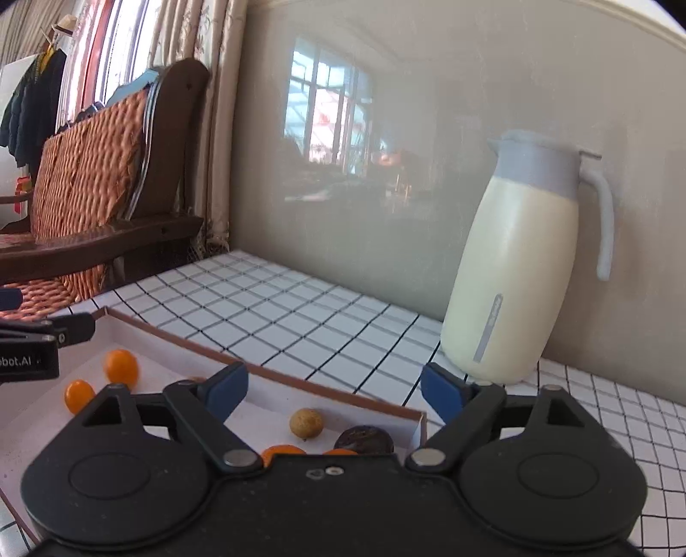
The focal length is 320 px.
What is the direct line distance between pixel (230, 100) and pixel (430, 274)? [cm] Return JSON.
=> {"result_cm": 51.9}
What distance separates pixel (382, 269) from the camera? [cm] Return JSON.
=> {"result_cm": 52.2}
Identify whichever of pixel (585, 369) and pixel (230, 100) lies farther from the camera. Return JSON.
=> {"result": "pixel (230, 100)"}
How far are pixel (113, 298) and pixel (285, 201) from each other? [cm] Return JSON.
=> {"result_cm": 35.6}
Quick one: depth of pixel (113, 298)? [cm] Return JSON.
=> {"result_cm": 39.1}
